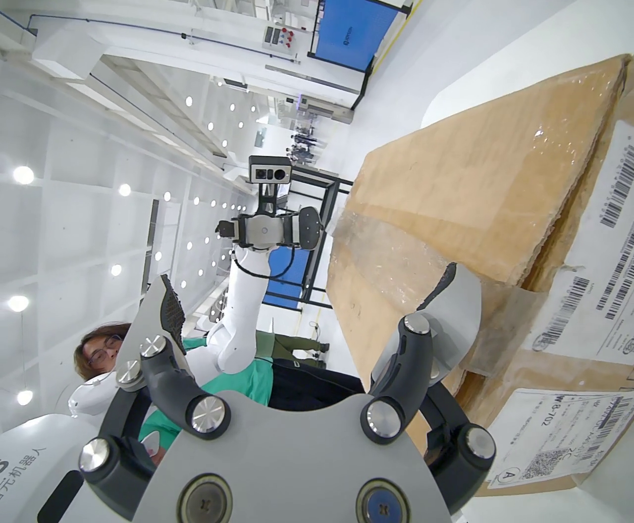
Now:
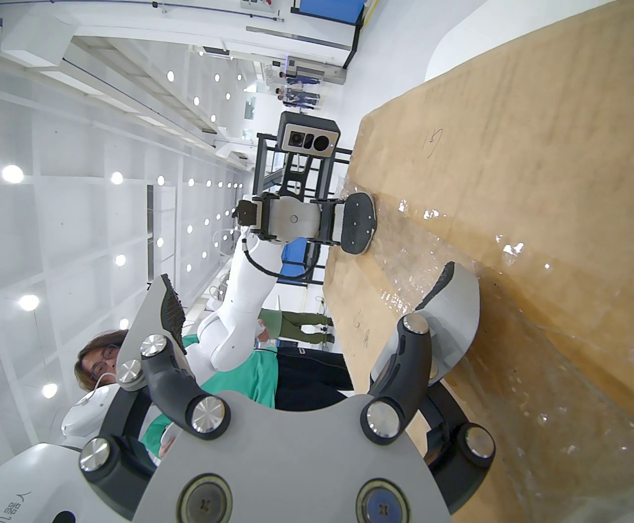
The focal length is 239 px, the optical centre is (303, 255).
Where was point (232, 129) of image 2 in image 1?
[241, 154]
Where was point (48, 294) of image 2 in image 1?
[38, 297]
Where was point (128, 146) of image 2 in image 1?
[140, 161]
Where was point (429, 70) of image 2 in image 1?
[425, 119]
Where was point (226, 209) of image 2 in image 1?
hidden
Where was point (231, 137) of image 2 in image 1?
[240, 162]
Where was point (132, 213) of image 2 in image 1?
[134, 224]
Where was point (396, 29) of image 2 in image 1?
[401, 79]
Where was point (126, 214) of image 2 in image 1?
[128, 225]
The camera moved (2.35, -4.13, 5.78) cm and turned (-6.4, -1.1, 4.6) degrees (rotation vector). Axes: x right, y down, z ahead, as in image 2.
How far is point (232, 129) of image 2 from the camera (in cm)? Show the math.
In image 1: (241, 154)
Lens distortion: small
Corrected for the turn = (241, 154) rotated by (6.4, 1.1, -4.6) degrees = (233, 127)
Shift in y = 127 − 129 = -2 px, too small to triangulate
Depth ≈ 563.9 cm
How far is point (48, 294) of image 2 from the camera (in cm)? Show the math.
In image 1: (38, 297)
Lens distortion: too large to triangulate
Depth ≈ 321.4 cm
